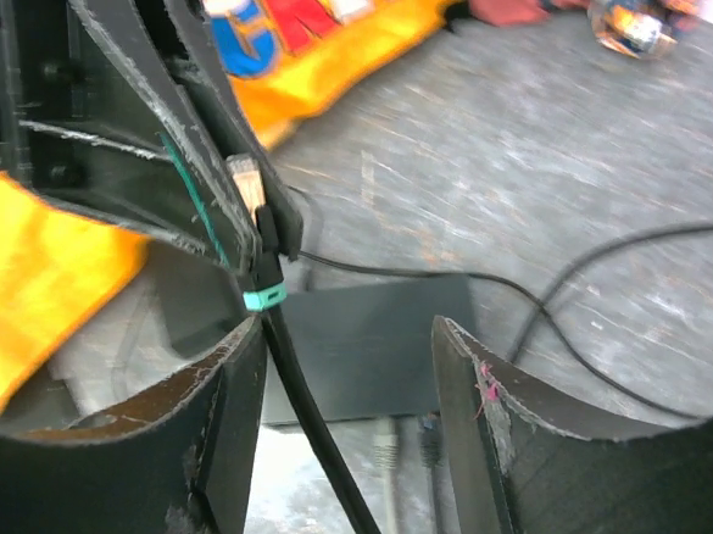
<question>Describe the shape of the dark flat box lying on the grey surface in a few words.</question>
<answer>Flat and rectangular</answer>
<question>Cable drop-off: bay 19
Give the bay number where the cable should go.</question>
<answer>Bay 19</answer>
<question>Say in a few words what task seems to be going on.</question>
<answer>Handling a black cable</answer>
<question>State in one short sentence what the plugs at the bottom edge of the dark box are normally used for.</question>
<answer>They connect cables to a device.</answer>
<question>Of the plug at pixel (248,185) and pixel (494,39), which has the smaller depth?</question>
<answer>the plug at pixel (248,185)</answer>
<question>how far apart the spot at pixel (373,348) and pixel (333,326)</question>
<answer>3.5 cm</answer>
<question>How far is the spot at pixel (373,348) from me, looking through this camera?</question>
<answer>34.5 cm</answer>
